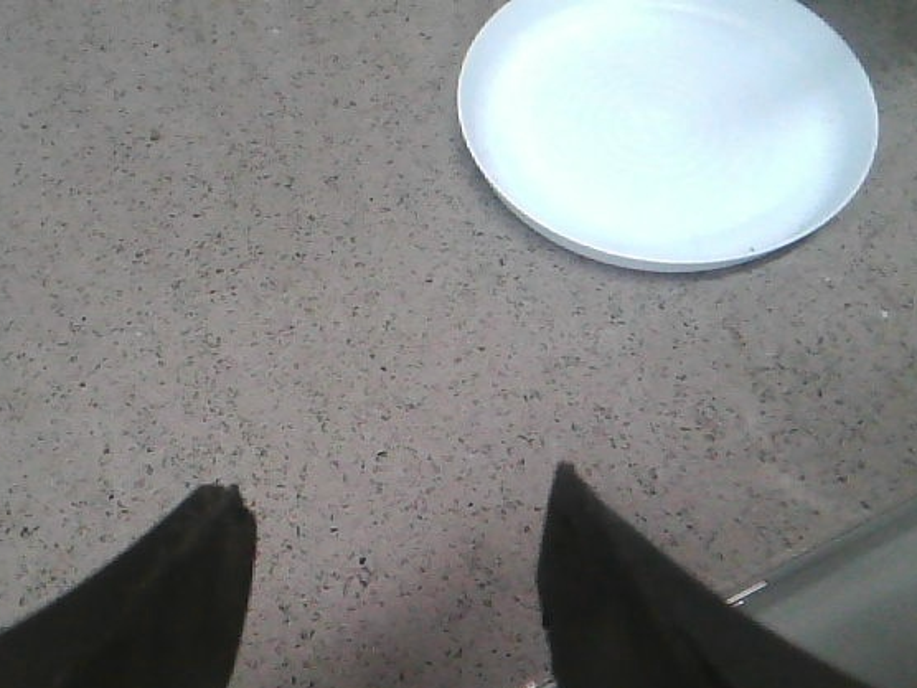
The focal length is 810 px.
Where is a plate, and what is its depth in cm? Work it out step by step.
Location: (665, 136)
Endpoints: (464, 136), (876, 136)
Span in pixels = 876 - 464 = 412 px
True span ~ 17.8 cm
Distance from the camera = focal length * true span / span in pixels = 810 * 17.8 / 412 = 35.0 cm
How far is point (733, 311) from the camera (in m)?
0.34
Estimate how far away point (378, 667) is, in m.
0.28
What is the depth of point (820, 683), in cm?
7.2
